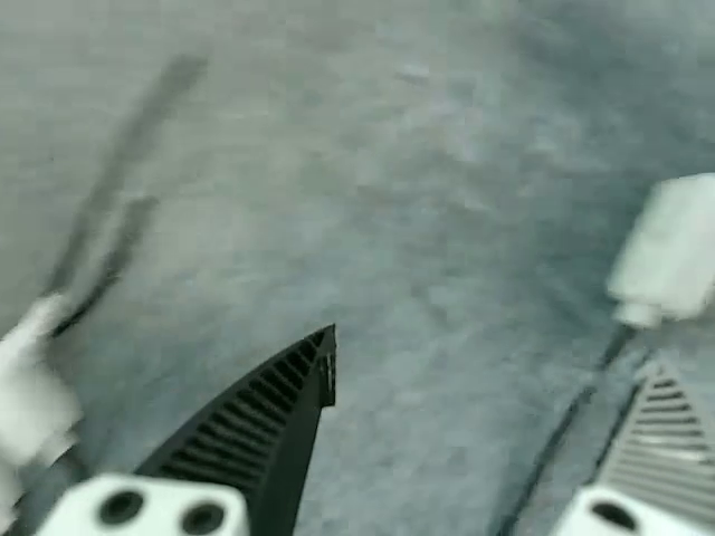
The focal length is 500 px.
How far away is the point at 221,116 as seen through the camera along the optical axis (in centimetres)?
24.4

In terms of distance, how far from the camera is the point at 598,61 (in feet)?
0.683

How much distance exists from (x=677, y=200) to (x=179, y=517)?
208mm

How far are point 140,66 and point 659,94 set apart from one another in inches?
9.42

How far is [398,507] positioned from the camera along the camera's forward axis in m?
0.220

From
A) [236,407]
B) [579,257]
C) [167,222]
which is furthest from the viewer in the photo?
[167,222]

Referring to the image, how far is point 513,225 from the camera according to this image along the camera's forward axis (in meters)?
0.212

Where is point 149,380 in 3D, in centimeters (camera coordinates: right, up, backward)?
(-9.9, -5.3, -24.4)

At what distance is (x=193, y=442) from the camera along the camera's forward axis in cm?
8.9

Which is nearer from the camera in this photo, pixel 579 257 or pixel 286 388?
pixel 286 388

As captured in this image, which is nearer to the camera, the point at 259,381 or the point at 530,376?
the point at 259,381

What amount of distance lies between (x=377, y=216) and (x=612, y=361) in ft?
0.372

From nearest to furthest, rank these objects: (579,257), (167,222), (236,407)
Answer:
(236,407), (579,257), (167,222)

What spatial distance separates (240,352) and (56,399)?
0.084m

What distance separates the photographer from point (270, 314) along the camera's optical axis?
0.762ft

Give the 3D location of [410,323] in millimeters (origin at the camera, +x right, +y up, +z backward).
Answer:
(24, -23, -220)

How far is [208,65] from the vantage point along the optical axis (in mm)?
248

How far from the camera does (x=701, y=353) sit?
19.7 cm

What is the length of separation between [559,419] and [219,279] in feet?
0.528

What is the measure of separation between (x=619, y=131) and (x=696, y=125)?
0.028 metres

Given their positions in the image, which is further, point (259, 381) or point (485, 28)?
point (485, 28)

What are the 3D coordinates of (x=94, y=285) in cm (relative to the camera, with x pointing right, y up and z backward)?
(-13.0, -0.7, -25.3)

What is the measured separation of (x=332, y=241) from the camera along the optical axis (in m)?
0.228
